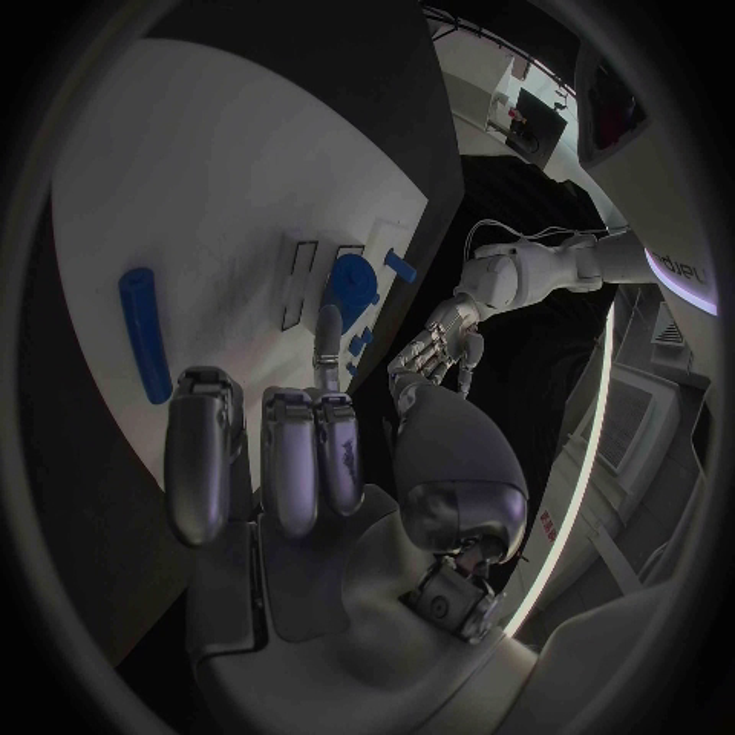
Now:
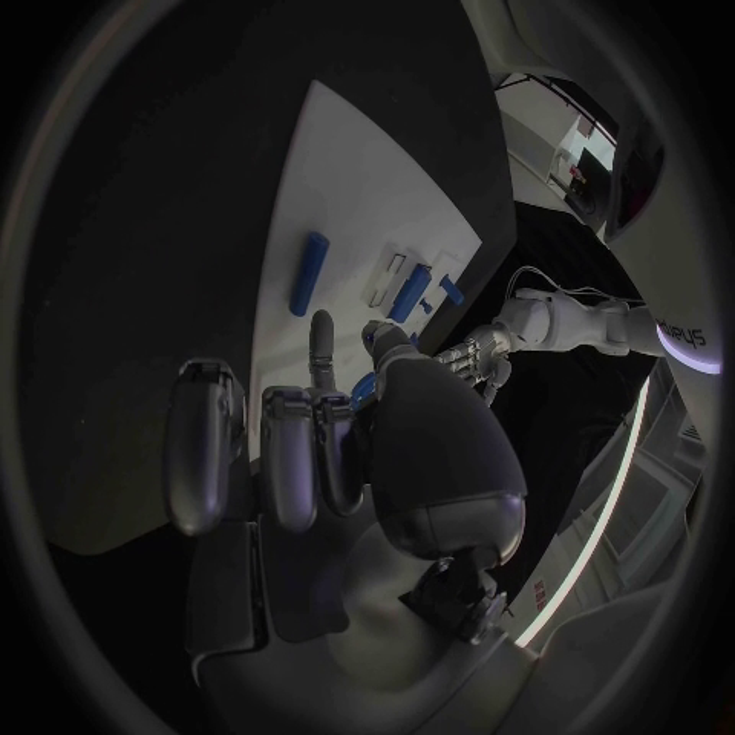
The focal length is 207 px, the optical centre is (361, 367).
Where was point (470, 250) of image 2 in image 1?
[416, 213]
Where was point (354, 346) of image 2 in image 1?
[286, 378]
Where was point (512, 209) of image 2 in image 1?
[457, 157]
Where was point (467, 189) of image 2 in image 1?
[399, 133]
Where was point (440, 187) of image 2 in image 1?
[355, 133]
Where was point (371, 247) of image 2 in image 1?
[256, 252]
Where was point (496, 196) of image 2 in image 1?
[438, 142]
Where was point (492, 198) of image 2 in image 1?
[433, 145]
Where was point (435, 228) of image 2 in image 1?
[361, 195]
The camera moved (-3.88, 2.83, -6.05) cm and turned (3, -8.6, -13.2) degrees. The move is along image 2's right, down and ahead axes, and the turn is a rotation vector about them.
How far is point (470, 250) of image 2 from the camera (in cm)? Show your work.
Match in image 1: (416, 213)
Lens distortion: too large to triangulate
Depth ≈ 32.9 cm
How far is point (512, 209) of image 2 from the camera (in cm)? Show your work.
Match in image 1: (457, 157)
Lens distortion: too large to triangulate
Depth ≈ 32.8 cm
